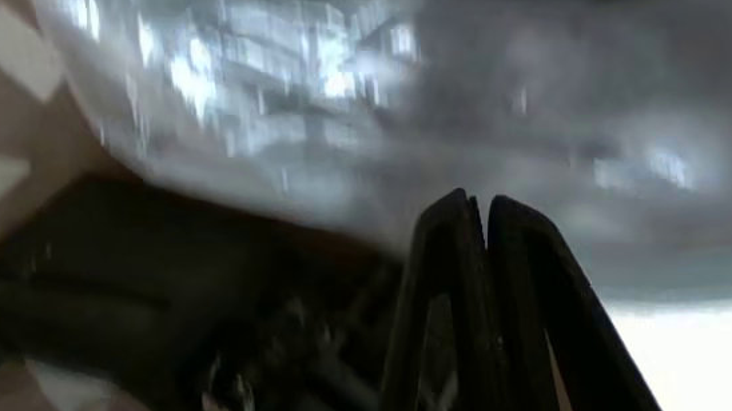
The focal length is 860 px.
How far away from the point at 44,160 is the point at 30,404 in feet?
1.062

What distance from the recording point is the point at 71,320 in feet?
1.378

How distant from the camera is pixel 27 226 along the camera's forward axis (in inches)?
21.44

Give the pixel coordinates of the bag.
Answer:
[368, 67]

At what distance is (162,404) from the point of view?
0.381 metres

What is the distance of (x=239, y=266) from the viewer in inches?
19.09

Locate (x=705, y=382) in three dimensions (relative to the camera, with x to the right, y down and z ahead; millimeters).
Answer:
(230, 120, 561)

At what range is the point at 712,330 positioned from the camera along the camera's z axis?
20.98 inches

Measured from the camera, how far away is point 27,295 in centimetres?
44.3

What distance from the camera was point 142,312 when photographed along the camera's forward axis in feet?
1.376

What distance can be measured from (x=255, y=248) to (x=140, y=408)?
0.602ft

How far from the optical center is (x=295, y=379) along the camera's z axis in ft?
1.355

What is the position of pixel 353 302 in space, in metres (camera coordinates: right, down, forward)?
(-0.008, 0.058, 0.505)
